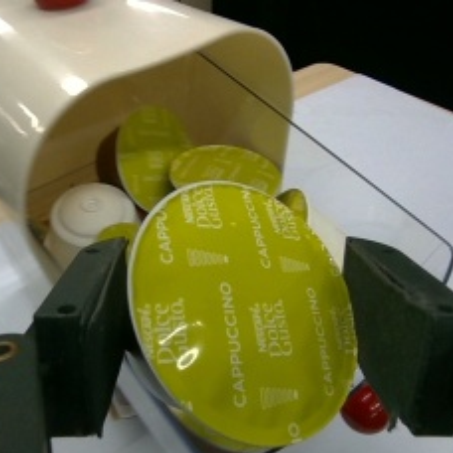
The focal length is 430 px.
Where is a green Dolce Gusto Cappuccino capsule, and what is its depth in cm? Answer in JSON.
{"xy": [239, 299], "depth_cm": 9.7}
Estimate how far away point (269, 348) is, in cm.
9.3
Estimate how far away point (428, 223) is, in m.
0.379
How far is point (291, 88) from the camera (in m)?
0.185
